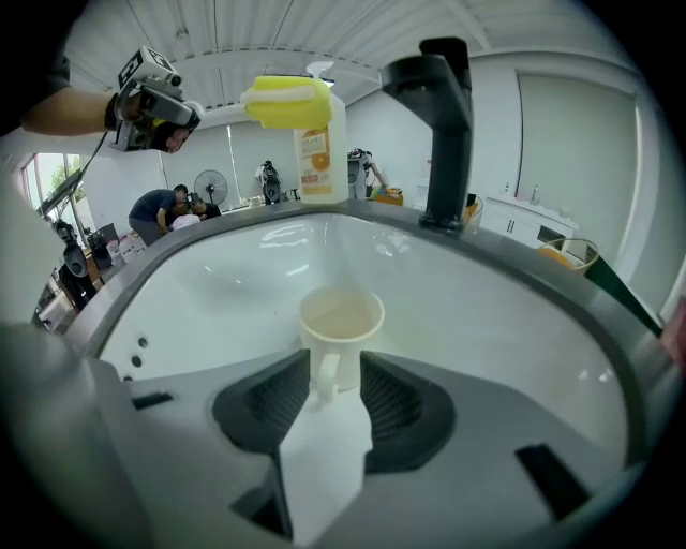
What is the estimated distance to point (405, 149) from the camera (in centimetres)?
226.5

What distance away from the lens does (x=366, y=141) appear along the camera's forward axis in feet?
9.44

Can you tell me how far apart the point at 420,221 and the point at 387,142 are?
3500mm

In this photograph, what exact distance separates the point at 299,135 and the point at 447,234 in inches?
12.25

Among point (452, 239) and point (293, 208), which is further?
point (293, 208)

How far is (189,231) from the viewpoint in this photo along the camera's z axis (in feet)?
0.90

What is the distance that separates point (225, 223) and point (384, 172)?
11.338 ft

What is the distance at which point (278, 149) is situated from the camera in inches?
129.42

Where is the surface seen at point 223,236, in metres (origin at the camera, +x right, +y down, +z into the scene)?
(-0.195, -0.067, 0.249)

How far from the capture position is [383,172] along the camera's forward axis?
2880 mm

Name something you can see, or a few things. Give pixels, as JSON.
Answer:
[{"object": "cream cup", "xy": [342, 318]}]

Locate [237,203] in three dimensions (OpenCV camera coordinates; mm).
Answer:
(-2417, -1773, 3488)

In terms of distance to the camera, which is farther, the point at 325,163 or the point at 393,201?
the point at 393,201

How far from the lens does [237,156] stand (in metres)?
2.93

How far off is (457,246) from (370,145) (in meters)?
3.88

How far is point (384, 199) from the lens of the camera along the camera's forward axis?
2703 mm

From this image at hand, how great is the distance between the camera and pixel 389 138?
2.42 m
